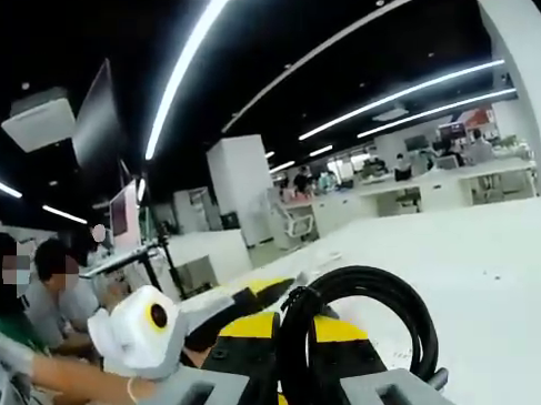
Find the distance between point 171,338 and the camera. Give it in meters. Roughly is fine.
0.18 m
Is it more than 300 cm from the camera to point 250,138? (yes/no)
yes
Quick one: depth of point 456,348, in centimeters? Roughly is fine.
17 cm
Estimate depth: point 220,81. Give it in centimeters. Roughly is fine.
314 cm
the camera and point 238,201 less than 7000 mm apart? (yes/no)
yes
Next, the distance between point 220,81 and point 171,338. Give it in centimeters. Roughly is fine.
360 cm
